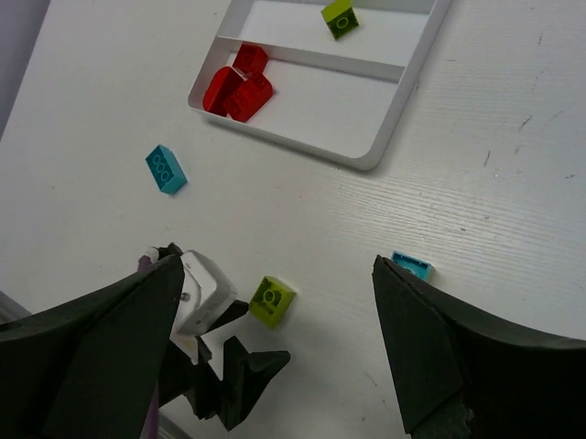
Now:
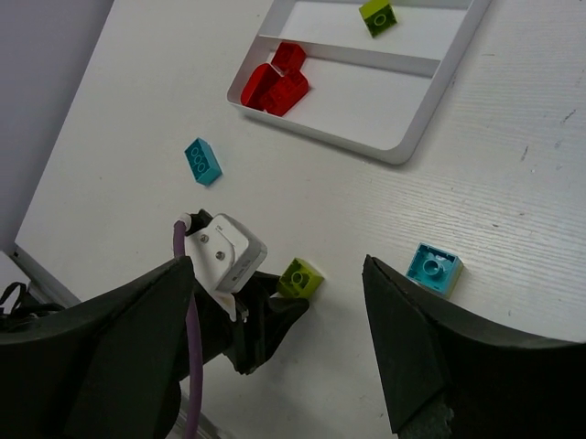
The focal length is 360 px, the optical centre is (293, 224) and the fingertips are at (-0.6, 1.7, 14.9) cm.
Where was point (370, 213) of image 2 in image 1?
[342, 220]
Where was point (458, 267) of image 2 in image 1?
[430, 272]
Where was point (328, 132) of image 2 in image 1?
[296, 139]
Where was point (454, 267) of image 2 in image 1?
[427, 273]
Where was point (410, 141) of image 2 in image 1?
[379, 147]
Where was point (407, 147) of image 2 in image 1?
[376, 154]
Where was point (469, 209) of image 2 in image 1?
[437, 214]
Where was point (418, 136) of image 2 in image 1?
[386, 142]
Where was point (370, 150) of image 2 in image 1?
[340, 157]
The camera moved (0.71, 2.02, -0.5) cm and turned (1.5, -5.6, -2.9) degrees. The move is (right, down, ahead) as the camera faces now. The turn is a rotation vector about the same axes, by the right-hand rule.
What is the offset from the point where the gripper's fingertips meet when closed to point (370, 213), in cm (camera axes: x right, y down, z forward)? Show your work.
Same point in image 1: (342, 220)
Lens distortion: small
With the camera's turn undone = (342, 220) rotated by (-1.5, 5.6, 2.9) degrees = (378, 233)
Disparity in y = 233 - 213 = 20 px
Pixels from centre = 233 - 224 = 9 px
Depth = (focal length · move down - pixels from centre · move ahead) / disparity = (360 · 2.02 - 9 · (-0.5)) / 20 = (727.2 - (-4.5)) / 20 = 731.7 / 20 = 36.6 cm
Right of the camera = (x - centre x) · depth / focal length = (370 - 293) · 36.6 / 360 = 7.8 cm
Down from the camera = (y - centre y) · depth / focal length = (213 - 224) · 36.6 / 360 = -1.1 cm
From the fingertips = (right, down, depth) - fingertips = (7.8, -1.1, 36.6) - (-0.6, 1.7, 14.9) = (8.4, -2.8, 21.7) cm
If I closed now, would that point be between the fingertips? no
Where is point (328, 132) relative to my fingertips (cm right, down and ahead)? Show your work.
Same point in image 1: (296, 139)
Lens distortion: small
With the camera's turn undone = (296, 139) rotated by (-1.5, 5.6, 2.9) degrees = (335, 150)
Disparity in y = 150 - 132 = 18 px
Pixels from centre = 150 - 224 = -74 px
Depth = (focal length · move down - pixels from centre · move ahead) / disparity = (360 · 2.02 - (-74) · (-0.5)) / 18 = (727.2 - 37) / 18 = 690.2 / 18 = 38.3 cm
Right of the camera = (x - centre x) · depth / focal length = (328 - 293) · 38.3 / 360 = 3.7 cm
Down from the camera = (y - centre y) · depth / focal length = (132 - 224) · 38.3 / 360 = -9.8 cm
From the fingertips = (right, down, depth) - fingertips = (3.7, -9.8, 38.3) - (-0.6, 1.7, 14.9) = (4.3, -11.5, 23.4) cm
If I closed now, would that point be between the fingertips? no
